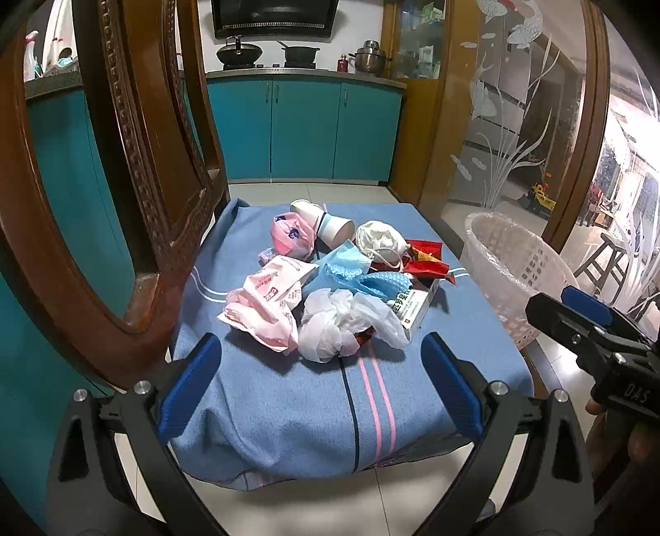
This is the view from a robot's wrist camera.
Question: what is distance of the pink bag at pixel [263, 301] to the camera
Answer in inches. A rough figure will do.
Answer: 9

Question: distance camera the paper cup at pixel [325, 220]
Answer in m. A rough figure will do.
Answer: 0.36

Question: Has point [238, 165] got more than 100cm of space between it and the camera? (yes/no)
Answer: yes

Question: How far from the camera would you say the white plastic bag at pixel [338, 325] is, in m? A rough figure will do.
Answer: 0.22

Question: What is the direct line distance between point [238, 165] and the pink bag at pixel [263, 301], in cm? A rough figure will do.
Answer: 155

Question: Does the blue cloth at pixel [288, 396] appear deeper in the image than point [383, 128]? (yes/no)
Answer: no

